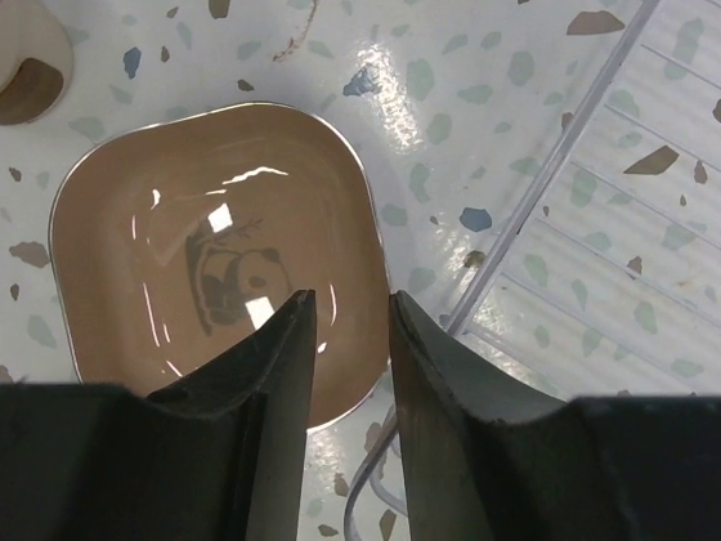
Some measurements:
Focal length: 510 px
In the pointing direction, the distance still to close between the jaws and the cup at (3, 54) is 114 mm.
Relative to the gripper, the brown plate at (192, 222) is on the left.
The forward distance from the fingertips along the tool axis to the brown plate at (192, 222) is 86 mm.
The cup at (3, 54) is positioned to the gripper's left.
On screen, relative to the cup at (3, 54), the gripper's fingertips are lower.
